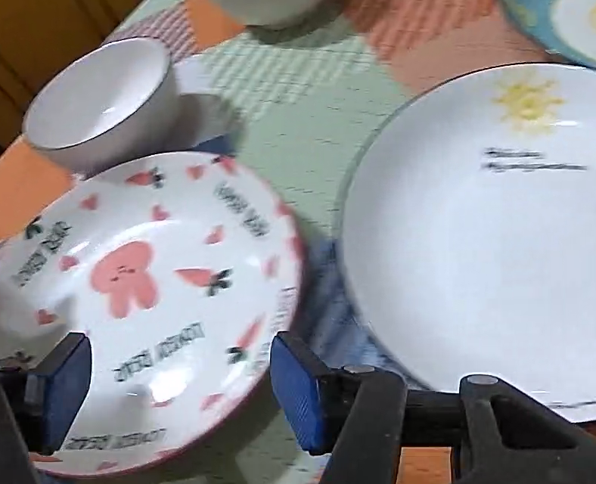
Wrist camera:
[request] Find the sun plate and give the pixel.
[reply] (543, 240)
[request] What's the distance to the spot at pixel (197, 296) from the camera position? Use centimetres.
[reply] 29.5 centimetres.
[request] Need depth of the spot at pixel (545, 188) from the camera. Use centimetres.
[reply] 27.8 centimetres.
